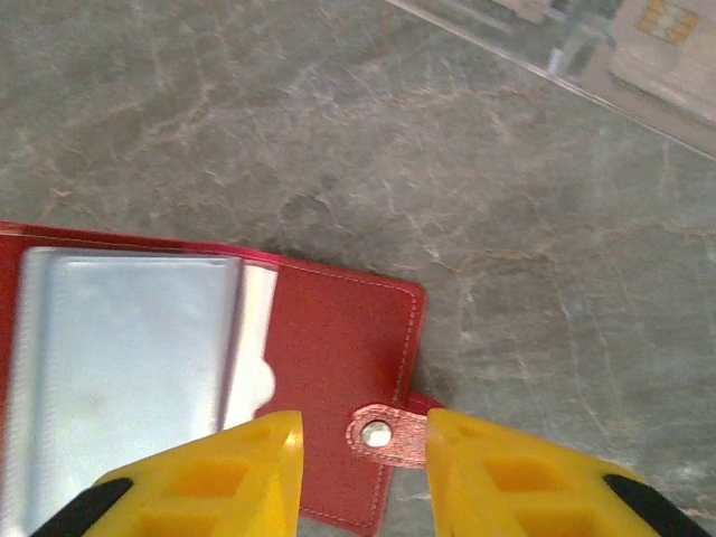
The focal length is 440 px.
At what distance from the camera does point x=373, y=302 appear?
16.4 centimeters
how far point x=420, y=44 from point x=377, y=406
12.9 centimeters
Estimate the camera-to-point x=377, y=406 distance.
15.8 centimeters
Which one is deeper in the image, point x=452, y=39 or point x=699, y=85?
point x=452, y=39
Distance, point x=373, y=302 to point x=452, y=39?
9.6 centimeters
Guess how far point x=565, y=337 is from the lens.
14.6 centimeters
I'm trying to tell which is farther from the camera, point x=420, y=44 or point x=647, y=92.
point x=420, y=44
